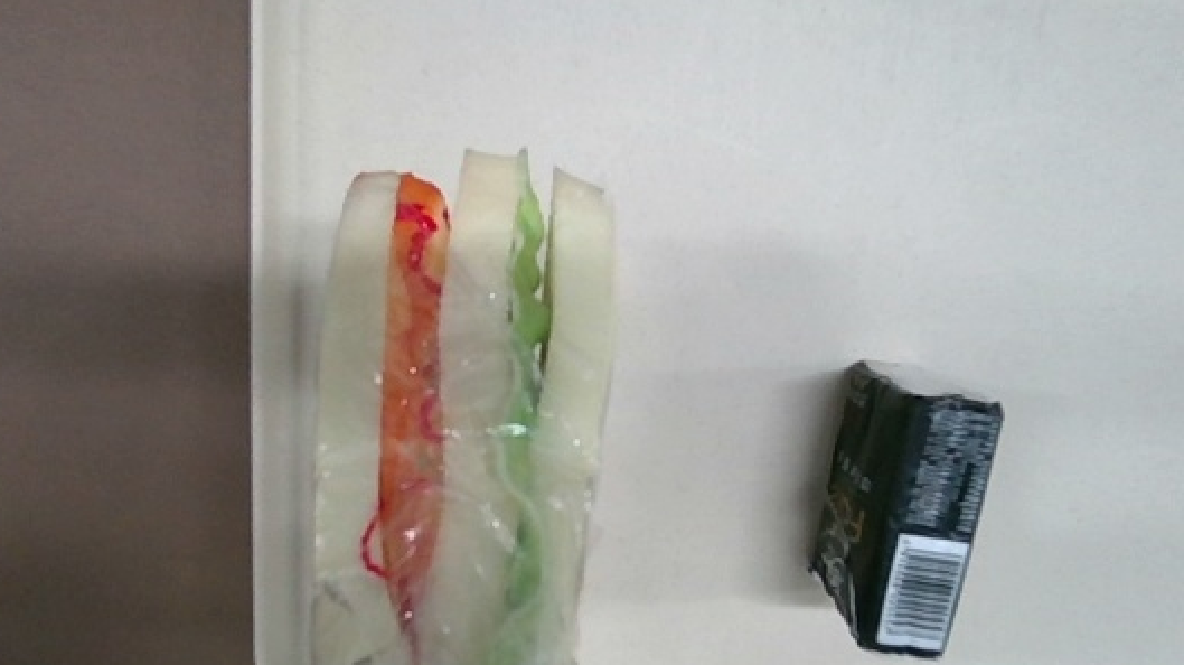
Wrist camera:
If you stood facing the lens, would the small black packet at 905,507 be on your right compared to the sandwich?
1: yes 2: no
2
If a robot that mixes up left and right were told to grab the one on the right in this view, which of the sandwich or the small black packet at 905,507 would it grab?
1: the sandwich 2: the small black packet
1
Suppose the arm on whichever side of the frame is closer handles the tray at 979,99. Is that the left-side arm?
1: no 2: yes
1
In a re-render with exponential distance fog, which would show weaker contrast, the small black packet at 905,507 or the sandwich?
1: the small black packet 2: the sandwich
1
